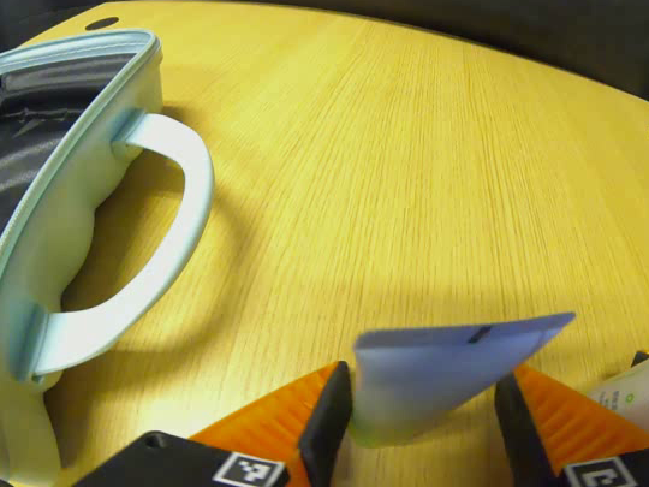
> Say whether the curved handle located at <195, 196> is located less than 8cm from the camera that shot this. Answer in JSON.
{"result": false}
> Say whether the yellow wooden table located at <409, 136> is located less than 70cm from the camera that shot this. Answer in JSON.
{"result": true}
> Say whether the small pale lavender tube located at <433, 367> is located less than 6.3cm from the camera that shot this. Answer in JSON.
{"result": false}
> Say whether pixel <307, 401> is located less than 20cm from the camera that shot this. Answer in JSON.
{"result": true}
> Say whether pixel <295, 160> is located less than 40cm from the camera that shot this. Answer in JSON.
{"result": true}
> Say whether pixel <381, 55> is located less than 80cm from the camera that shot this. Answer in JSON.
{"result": true}
